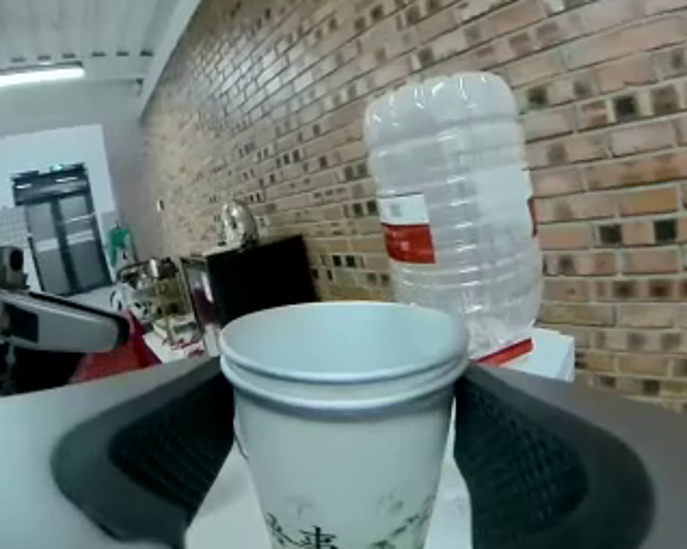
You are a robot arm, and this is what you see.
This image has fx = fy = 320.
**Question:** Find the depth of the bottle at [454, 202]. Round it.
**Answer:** about 39cm

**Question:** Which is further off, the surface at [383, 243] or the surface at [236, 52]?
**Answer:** the surface at [236, 52]

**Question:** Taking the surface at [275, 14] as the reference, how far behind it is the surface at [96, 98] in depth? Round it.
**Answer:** about 156cm

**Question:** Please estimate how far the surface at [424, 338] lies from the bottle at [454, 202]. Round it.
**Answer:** about 33cm

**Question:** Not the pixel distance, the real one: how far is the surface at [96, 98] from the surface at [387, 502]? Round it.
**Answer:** about 396cm

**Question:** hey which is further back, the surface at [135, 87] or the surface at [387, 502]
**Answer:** the surface at [135, 87]

